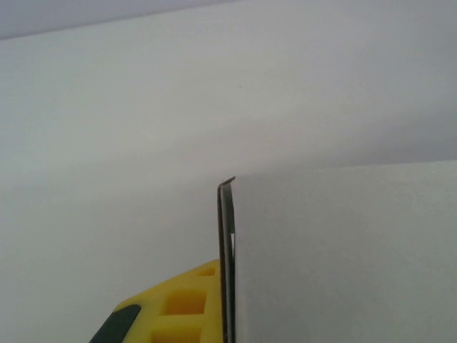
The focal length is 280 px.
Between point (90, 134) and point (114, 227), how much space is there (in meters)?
0.115

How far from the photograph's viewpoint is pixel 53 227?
225 millimetres

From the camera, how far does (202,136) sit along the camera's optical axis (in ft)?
0.929

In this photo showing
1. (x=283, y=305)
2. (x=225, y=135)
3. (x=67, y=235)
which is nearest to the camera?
(x=283, y=305)

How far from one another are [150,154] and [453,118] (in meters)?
0.318

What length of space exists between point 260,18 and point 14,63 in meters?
0.353

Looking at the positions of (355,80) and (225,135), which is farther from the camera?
(355,80)

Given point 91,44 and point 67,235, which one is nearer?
point 67,235

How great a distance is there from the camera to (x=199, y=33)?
40.8cm

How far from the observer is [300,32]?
0.405m

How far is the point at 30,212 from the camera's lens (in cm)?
23.3

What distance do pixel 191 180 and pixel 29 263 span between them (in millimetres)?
138

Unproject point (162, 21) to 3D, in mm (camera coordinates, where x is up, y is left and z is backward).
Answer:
(231, 97, -430)

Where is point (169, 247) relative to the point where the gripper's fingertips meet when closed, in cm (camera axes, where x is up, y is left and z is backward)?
(-2.3, 4.5, -12.1)

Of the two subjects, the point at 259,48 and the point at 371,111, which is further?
the point at 259,48

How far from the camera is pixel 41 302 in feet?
0.627

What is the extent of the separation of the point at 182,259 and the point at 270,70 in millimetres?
254

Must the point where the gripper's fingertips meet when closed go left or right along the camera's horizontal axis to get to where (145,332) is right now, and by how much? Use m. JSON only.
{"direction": "left", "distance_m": 0.018}

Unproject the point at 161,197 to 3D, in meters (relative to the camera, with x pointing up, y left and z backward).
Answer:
(-0.022, 0.056, -0.241)

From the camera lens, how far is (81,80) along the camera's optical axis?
34.2 cm

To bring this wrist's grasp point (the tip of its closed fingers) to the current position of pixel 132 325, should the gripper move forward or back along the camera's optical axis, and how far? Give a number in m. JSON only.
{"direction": "back", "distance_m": 0.037}

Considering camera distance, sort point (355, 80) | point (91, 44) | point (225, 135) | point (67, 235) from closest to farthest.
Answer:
point (67, 235), point (225, 135), point (355, 80), point (91, 44)

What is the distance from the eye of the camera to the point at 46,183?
0.251 meters

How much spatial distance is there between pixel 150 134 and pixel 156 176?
55 millimetres

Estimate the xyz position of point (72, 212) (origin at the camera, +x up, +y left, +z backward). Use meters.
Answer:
(-0.034, 0.128, -0.233)

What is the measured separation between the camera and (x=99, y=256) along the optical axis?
0.688 feet

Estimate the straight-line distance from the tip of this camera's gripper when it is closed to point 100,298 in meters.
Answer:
0.143
